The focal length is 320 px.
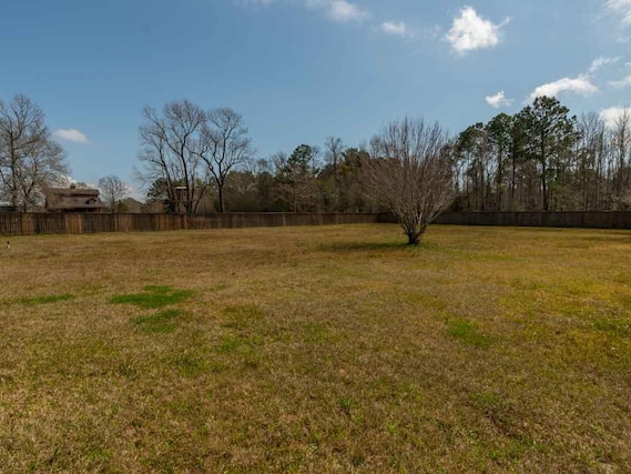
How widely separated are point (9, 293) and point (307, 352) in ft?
19.3

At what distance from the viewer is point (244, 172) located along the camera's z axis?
47611 millimetres

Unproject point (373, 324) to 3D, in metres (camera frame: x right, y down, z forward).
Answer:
(0.77, 1.16, 4.20)

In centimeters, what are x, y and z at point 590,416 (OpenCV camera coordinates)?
(202, 132, 229)

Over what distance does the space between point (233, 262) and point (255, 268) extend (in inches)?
49.8

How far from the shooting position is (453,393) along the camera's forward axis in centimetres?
260

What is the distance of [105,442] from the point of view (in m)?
2.12

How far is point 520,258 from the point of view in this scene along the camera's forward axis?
9.81 metres

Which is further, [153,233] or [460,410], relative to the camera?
[153,233]

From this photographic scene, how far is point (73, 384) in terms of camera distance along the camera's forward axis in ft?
9.20

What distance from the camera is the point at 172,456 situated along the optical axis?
198cm

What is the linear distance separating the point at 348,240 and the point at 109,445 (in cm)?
1443

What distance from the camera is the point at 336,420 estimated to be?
2300 millimetres

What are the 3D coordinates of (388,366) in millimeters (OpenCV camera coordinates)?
(711, 1256, 3070)

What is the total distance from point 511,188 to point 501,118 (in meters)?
7.84

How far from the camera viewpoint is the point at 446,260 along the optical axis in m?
9.55

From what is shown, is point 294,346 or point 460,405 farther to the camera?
point 294,346

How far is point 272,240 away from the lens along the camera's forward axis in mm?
16785

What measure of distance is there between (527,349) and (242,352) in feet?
10.1

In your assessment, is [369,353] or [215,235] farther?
[215,235]

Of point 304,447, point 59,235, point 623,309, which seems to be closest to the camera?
point 304,447

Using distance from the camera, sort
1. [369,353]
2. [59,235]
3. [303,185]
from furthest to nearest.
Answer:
[303,185]
[59,235]
[369,353]

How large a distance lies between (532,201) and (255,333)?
4006cm
